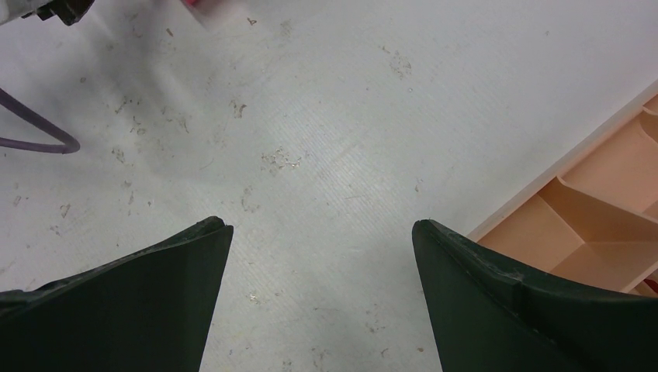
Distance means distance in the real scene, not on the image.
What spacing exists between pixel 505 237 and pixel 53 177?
0.444 meters

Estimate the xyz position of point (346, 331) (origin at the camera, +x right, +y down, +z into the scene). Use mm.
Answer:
(17, 123, 283)

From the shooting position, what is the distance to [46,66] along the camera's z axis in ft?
1.235

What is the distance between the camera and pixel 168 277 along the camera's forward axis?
0.303 feet

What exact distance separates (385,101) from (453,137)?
0.228ft

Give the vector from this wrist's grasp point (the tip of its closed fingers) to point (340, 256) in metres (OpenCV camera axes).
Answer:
(0.015, 0.044, 0.145)

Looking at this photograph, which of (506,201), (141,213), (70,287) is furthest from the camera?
(141,213)

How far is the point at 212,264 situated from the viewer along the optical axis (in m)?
0.130

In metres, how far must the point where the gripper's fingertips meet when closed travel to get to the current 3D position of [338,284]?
0.157

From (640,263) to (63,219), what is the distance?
0.475m

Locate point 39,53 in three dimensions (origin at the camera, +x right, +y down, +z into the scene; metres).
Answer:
(-0.329, -0.152, 0.381)

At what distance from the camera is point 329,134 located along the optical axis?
1.034 feet

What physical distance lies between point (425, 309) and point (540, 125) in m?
0.186

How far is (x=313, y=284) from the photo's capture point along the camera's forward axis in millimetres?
294

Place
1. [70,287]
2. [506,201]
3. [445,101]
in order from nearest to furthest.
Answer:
1. [70,287]
2. [506,201]
3. [445,101]

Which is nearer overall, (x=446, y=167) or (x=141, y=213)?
(x=446, y=167)

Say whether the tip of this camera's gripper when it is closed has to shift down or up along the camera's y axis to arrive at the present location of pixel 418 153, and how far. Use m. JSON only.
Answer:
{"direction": "up", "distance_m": 0.046}

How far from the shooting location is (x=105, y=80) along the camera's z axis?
1.187 feet

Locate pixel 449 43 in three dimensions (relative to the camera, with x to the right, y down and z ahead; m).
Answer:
(0.115, -0.133, 0.314)

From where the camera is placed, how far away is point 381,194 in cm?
29.9

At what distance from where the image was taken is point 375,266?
11.37 inches

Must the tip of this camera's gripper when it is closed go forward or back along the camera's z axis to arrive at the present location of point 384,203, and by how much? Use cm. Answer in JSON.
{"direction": "forward", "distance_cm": 14.8}

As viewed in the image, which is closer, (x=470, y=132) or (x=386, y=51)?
(x=470, y=132)

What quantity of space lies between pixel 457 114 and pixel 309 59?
15.1cm

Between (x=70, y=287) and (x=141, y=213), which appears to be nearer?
(x=70, y=287)

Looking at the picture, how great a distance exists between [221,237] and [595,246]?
271 millimetres

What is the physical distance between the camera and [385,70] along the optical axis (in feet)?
1.044
